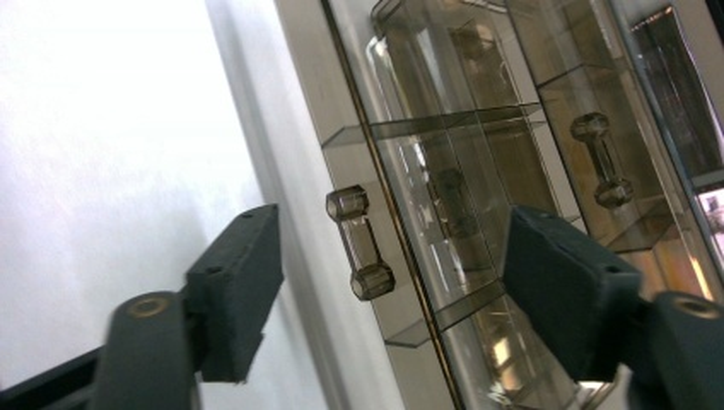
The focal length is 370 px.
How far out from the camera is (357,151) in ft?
0.375

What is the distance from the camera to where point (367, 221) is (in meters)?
0.116

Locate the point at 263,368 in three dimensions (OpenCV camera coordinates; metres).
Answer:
(-0.035, 0.058, 0.131)

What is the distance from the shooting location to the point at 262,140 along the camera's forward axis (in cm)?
15.3

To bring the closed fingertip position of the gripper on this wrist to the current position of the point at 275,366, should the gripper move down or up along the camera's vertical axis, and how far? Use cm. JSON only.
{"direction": "down", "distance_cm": 5.2}

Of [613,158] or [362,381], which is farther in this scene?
[362,381]

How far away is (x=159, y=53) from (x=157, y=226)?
0.215 feet

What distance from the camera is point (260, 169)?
0.490 ft

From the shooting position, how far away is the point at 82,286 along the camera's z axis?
0.107 m

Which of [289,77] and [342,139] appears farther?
[289,77]

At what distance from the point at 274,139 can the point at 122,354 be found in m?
0.114

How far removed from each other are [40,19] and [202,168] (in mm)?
66

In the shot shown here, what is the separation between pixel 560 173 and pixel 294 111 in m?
0.115

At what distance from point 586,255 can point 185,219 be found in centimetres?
11.9

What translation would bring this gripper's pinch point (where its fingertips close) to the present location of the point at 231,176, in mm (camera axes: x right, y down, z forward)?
(-58, -17, 29)

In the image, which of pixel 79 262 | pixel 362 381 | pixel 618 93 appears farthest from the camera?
pixel 362 381

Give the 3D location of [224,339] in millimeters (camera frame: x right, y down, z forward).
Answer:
(-25, 24, 67)

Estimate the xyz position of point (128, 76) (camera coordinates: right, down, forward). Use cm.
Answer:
(-8.1, -4.5, 12.9)

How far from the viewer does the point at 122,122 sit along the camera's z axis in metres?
0.124

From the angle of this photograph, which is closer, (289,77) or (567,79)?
(567,79)

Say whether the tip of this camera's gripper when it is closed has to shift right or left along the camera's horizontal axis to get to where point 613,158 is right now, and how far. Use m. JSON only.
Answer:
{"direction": "right", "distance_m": 0.082}

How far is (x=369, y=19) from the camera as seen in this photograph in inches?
8.30

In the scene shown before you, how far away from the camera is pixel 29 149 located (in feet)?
0.355

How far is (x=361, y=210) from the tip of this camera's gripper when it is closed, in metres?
0.010

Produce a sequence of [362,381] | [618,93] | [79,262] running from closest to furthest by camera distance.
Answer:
1. [79,262]
2. [618,93]
3. [362,381]

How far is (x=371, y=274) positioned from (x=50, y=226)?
0.309 ft

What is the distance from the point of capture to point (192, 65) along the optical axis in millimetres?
144
